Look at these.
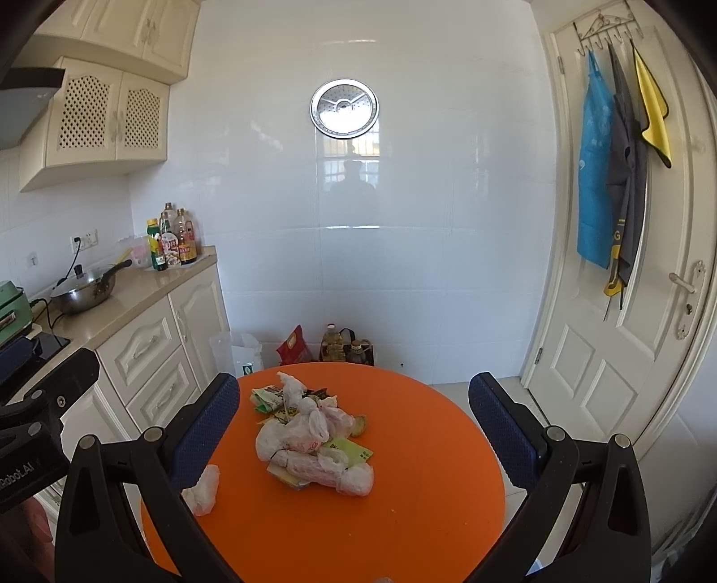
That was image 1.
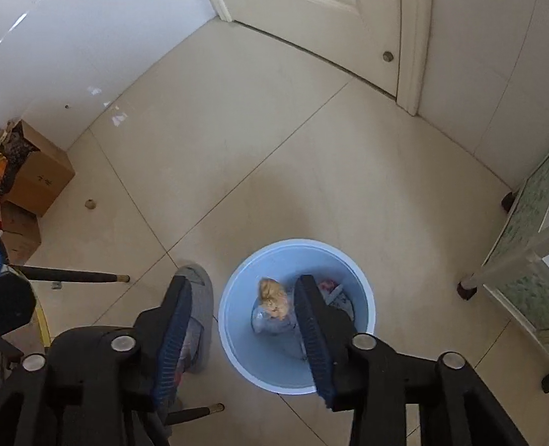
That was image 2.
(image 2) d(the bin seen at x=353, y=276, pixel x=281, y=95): 69.4 centimeters
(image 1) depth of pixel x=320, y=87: 97.4 centimeters
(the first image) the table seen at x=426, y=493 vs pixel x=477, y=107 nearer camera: The table seen at x=426, y=493
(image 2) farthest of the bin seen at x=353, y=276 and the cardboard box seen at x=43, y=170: The cardboard box
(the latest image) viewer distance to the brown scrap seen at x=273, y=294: 63.2 centimeters
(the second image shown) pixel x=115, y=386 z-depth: 5.9 centimeters
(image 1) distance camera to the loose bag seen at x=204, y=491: 27.6 centimeters
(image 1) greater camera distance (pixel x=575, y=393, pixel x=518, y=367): Pixel x=518, y=367
